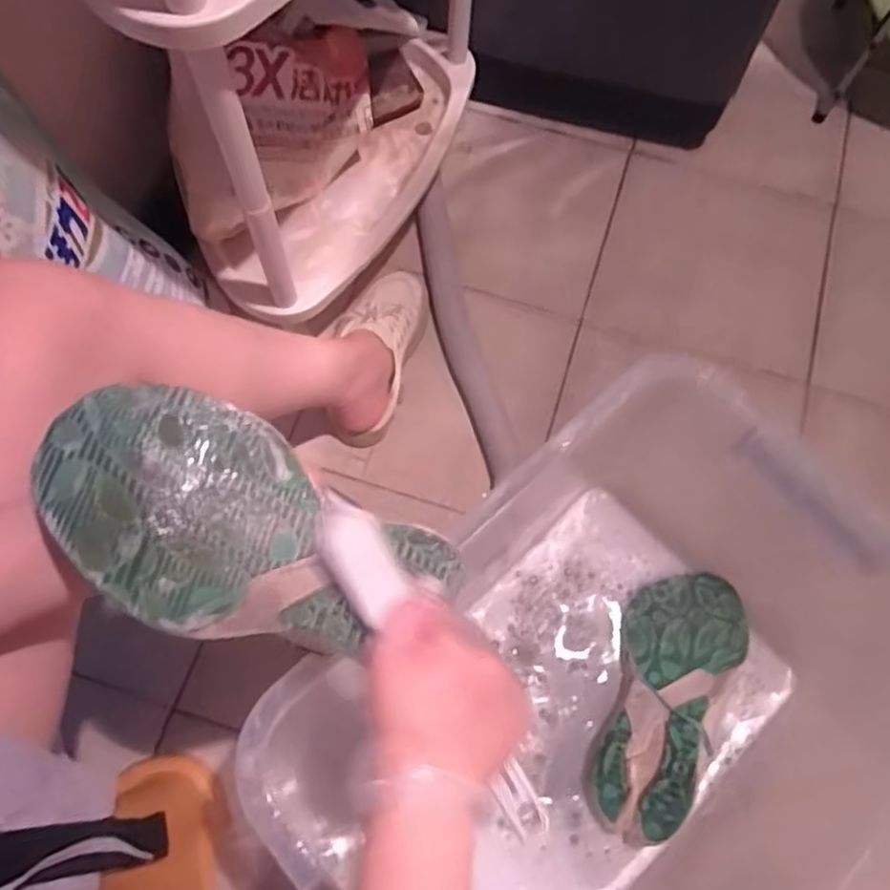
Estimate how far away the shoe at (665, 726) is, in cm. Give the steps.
Edges: (699, 571), (633, 847)
Real span across the line of sight ≈ 26.9 cm
Apparent span = sqrt((699 - 633)^2 + (847 - 571)^2) = 284 px
Focal length ≈ 700 px
Depth = focal length * real span / apparent span = 700 * 26.9 / 284 = 66.3 cm
